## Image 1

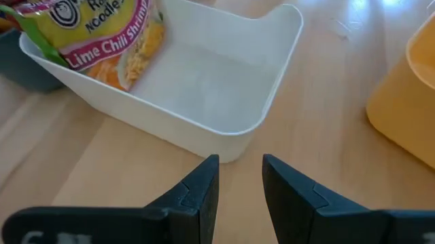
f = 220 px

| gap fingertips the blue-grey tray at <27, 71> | 22.2 cm |
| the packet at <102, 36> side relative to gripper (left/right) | left |
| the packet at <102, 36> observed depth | 18.4 cm |
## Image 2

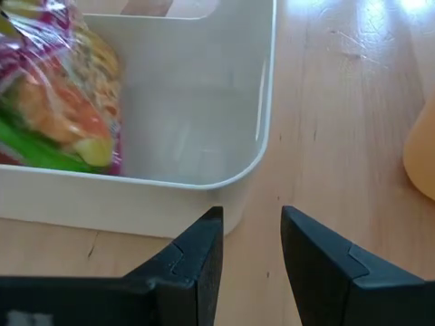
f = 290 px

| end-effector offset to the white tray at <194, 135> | left: 3.1 cm, then up: 0.4 cm, then forward: 10.8 cm |
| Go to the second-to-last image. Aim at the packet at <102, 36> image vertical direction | up |
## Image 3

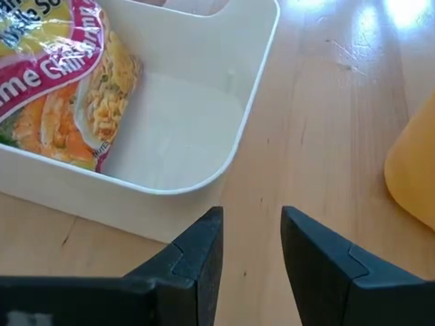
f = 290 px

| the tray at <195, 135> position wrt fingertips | left: 3.0 cm, then up: 0.5 cm, then forward: 10.5 cm |
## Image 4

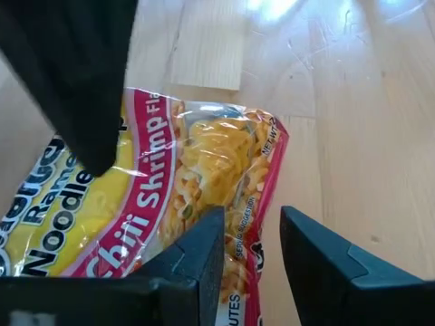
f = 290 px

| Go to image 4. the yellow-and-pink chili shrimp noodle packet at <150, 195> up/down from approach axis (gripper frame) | up: 1.0 cm |
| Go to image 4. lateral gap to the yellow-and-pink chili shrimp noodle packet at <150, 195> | left: 3.6 cm |
